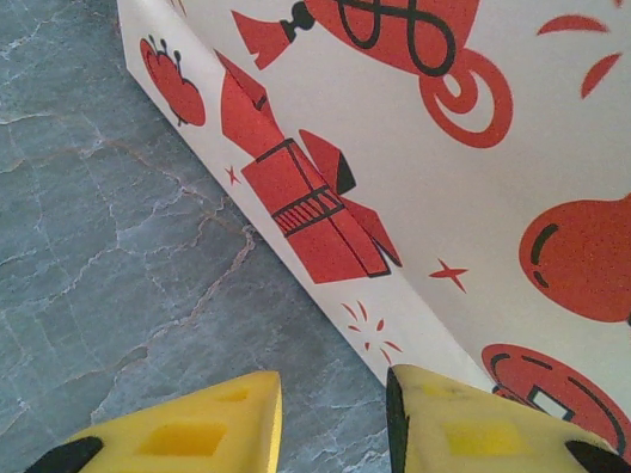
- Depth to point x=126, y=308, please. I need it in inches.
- Maybe 6in.
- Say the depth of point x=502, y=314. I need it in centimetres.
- 9cm or so.
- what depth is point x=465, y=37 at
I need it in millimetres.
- 62mm, roughly.
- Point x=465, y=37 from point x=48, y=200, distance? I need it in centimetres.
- Around 16cm, point to point.
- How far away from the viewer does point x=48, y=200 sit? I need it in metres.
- It's about 0.17m away.
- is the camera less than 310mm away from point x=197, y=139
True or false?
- True.
